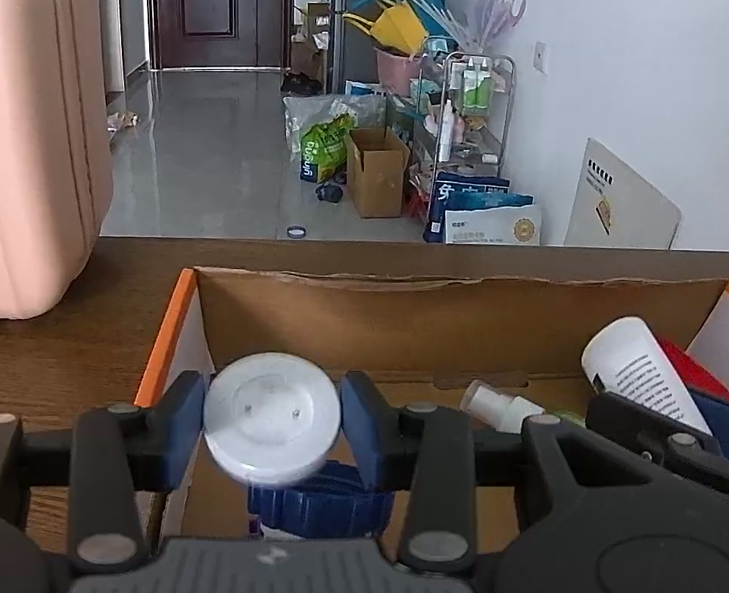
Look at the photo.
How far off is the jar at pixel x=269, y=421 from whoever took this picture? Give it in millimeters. Approx. 146 millimeters.
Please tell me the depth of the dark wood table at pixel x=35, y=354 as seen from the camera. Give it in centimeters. Approx. 30.2 centimeters.
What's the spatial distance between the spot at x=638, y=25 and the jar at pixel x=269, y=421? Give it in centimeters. Approx. 131.4 centimeters.
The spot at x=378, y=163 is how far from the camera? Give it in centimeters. Approx. 209.1 centimeters.
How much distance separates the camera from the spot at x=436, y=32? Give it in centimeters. Approx. 219.5 centimeters.
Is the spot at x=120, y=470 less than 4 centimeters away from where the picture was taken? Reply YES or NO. NO.
